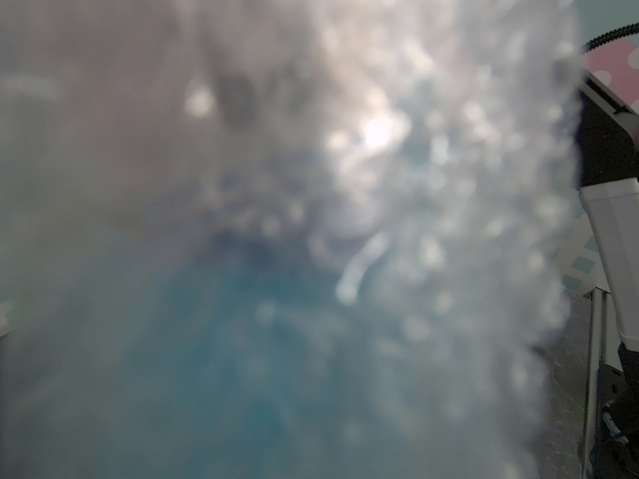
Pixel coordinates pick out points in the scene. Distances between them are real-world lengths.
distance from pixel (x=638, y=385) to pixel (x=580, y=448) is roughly 107 mm
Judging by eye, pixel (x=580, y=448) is 461 mm from the camera.
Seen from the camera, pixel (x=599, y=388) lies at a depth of 516 mm.
